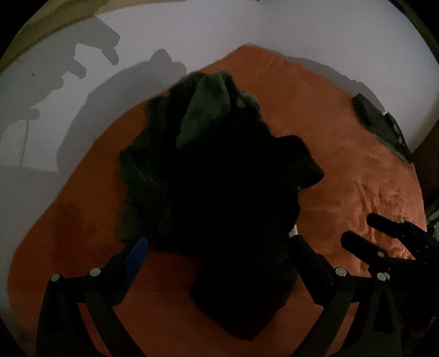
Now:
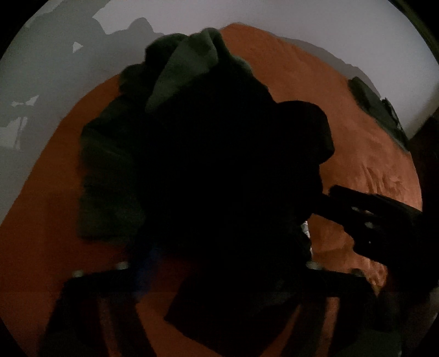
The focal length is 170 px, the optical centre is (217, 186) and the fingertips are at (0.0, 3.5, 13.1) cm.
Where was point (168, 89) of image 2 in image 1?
[192, 129]
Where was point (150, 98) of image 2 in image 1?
[178, 136]
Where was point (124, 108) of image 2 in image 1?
[154, 138]
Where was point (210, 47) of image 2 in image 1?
[223, 90]
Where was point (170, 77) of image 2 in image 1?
[192, 118]
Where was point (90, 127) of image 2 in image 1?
[126, 153]
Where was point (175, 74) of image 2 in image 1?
[196, 115]
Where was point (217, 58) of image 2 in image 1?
[229, 101]
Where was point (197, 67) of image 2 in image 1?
[213, 109]
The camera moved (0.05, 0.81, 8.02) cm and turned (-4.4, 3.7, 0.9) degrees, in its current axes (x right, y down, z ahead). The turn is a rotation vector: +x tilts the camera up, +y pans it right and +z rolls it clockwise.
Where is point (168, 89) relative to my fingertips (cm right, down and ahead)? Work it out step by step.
In image 1: (192, 129)
Lens distortion: too large to triangulate
Estimated depth ≈ 18.6 cm
Right of the camera ≈ -6.3 cm
Down from the camera ≈ -12.5 cm
From the fingertips = (right, down, depth) - fingertips = (-6.3, -12.5, 18.6) - (0.0, 3.5, 13.1) = (-6.3, -16.0, 5.5) cm
Between the fingers? no
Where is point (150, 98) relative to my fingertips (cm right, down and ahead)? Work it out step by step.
In image 1: (178, 136)
Lens distortion: too large to triangulate
Estimated depth ≈ 19.2 cm
Right of the camera ≈ -9.0 cm
Down from the camera ≈ -11.8 cm
From the fingertips = (right, down, depth) - fingertips = (-9.0, -11.8, 19.2) - (0.0, 3.5, 13.1) = (-9.0, -15.3, 6.1) cm
Between the fingers? no
